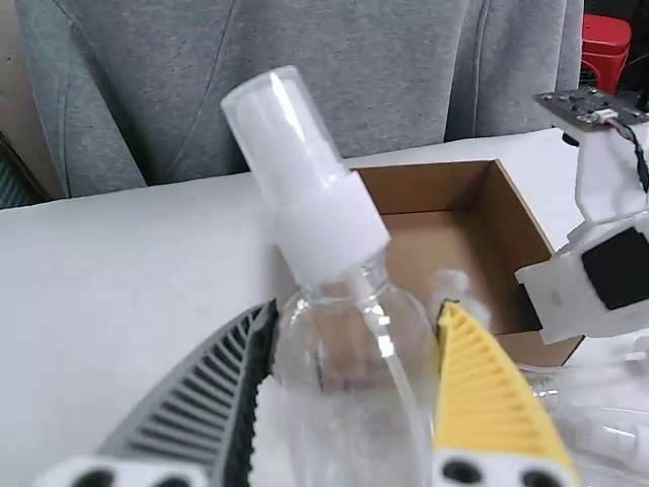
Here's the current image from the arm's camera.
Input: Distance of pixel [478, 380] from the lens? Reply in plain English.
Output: Looks like 10.0 centimeters.
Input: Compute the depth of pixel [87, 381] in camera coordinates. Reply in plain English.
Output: Roughly 33.9 centimeters from the viewpoint.
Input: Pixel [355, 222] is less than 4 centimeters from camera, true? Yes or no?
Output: no
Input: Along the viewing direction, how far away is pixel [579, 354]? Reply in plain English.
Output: 31.3 centimeters from the camera.
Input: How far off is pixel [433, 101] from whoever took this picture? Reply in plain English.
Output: Roughly 49.5 centimeters from the viewpoint.
